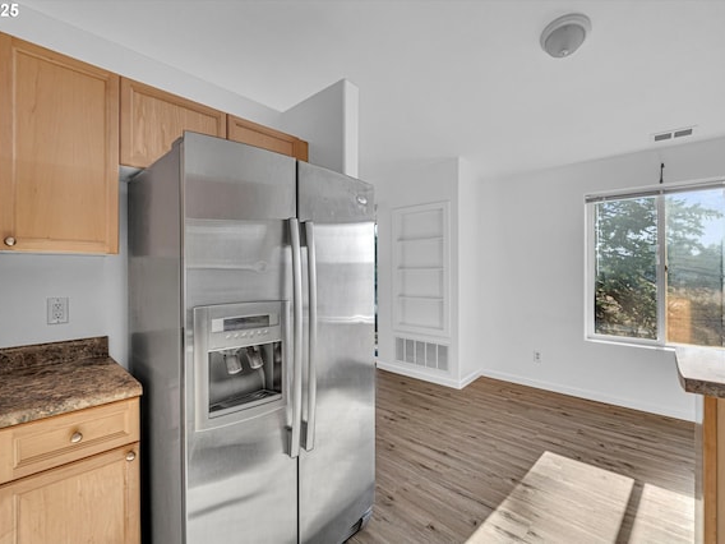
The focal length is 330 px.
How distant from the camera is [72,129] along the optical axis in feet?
4.68

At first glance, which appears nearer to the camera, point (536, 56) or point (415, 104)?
point (536, 56)

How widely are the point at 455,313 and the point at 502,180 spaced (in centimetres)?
188

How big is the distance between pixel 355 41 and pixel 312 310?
1.51 m

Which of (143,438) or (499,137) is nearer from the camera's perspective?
(143,438)

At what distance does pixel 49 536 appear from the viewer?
3.76 feet

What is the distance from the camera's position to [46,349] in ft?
5.36

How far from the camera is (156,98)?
167 cm

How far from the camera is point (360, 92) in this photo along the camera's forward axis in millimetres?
2362

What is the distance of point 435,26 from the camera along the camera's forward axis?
1.69 metres

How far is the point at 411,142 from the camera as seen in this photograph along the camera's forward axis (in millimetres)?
3288

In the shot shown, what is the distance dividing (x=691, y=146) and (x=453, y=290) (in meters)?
2.61

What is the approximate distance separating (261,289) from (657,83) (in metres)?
2.81

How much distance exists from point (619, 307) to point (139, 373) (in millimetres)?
4301

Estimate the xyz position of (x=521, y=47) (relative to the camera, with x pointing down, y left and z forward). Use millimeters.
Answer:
(-1265, -900, 1828)

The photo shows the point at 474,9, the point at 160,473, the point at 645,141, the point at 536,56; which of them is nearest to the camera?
the point at 160,473

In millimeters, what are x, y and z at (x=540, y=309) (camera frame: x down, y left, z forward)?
(460, -2175, 3938)

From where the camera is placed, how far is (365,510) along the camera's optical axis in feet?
5.87

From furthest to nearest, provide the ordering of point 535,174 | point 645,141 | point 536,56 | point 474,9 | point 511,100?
point 535,174 > point 645,141 > point 511,100 > point 536,56 > point 474,9

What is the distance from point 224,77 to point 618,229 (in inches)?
158

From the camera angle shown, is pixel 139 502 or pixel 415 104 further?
pixel 415 104

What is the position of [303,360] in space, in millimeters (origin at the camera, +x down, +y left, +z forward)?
(383, 254, 1414)

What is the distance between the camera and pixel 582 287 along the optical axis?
11.8 ft
